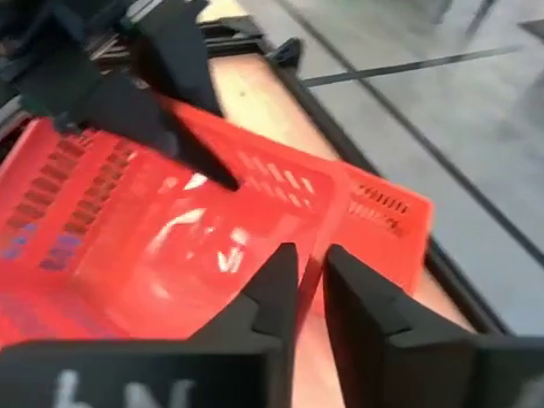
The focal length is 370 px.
Q1. the spot at (397, 355) further than 100 mm from cam
A1. nope

Q2. What depth does the camera see the spot at (535, 23) at, in millimeters?
A2. 3268 mm

Q3. Depth check: is the spot at (266, 293) in front of the spot at (466, 166) from the camera's point of view?
A3. yep

Q4. Between the spot at (216, 291) and the spot at (54, 102), what's closest to the camera?
A4. the spot at (54, 102)

